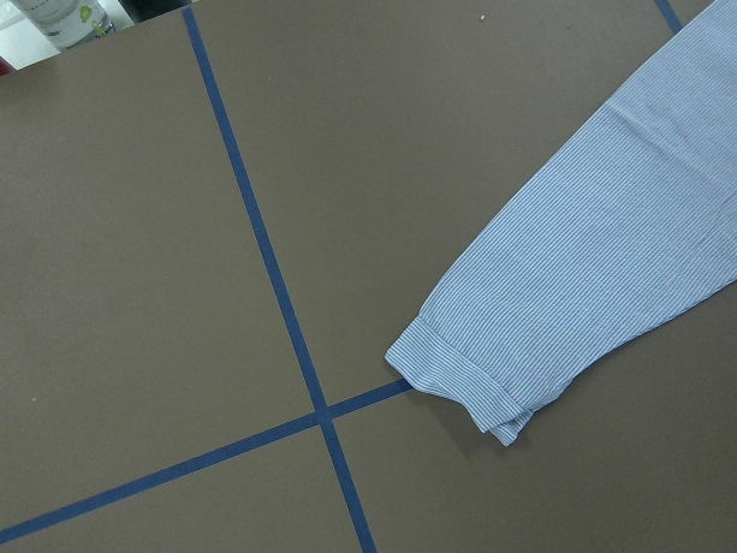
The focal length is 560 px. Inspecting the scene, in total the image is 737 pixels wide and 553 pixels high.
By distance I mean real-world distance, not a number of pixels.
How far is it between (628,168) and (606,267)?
8.7cm

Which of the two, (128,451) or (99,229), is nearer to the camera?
(128,451)

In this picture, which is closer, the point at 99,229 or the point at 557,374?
the point at 557,374

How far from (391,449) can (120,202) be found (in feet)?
1.02

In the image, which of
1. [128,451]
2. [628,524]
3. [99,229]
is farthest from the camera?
[99,229]

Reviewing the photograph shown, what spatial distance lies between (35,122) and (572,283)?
49.5 cm

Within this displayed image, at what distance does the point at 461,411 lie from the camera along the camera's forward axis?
43.0cm

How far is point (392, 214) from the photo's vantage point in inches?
18.47

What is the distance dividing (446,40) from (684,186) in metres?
0.24

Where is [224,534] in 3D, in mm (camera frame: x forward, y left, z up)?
(420, 109, -195)

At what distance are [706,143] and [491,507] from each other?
34.2 cm

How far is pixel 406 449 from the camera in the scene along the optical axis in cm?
42.6

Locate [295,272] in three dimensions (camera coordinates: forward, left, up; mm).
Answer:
(464, 61, 3)

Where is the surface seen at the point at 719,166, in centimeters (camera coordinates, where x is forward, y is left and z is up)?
(45.8, -28.7, 9.0)

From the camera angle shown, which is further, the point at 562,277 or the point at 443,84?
the point at 443,84

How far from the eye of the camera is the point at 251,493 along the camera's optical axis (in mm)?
426

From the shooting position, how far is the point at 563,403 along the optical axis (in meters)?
0.43

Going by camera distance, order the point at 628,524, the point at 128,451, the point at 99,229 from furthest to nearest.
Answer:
1. the point at 99,229
2. the point at 128,451
3. the point at 628,524

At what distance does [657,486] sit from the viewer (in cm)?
40.8

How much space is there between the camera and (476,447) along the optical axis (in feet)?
1.39

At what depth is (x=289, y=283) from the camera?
46.2 cm

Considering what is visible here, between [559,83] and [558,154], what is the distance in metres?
0.07

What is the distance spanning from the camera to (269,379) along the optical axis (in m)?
0.45
